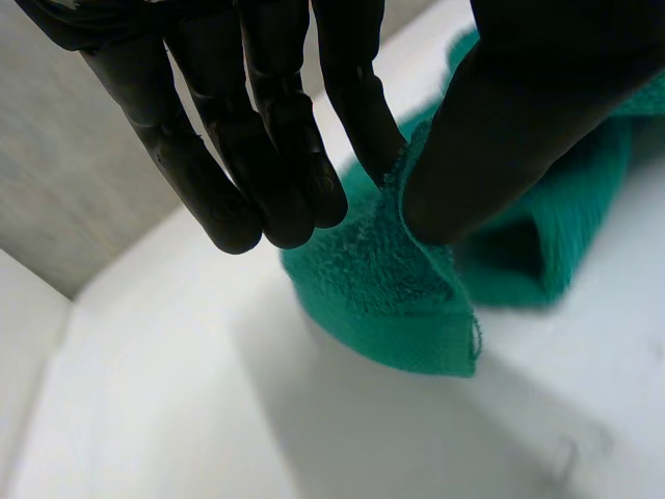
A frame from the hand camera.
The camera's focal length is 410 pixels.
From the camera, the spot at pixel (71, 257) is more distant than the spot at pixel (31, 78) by 8.6 centimetres.
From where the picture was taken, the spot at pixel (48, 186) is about 51.8 centimetres away.
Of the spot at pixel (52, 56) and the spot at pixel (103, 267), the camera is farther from the spot at pixel (103, 267).
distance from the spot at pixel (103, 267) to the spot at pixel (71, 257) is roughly 4.2 centimetres
